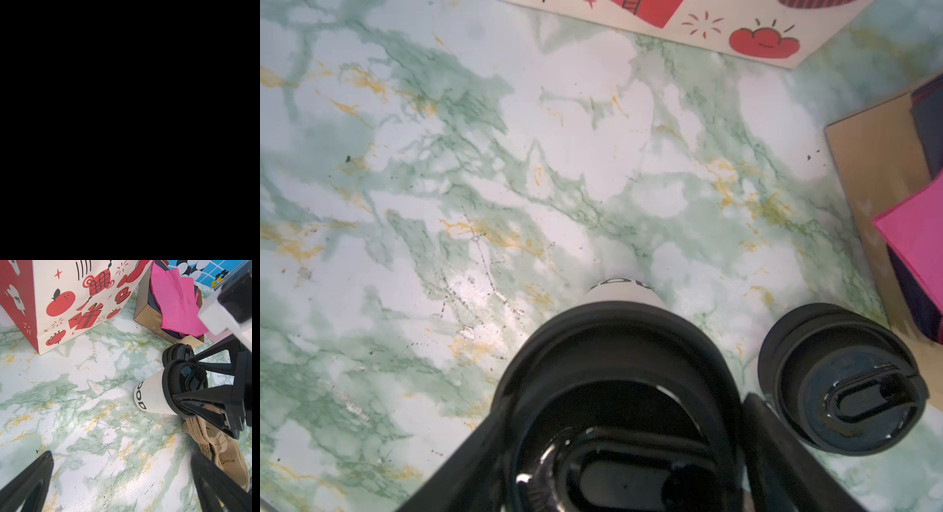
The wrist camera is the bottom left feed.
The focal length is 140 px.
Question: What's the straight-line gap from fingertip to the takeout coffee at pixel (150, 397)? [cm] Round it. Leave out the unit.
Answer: 16

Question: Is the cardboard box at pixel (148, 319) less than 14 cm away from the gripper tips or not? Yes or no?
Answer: no

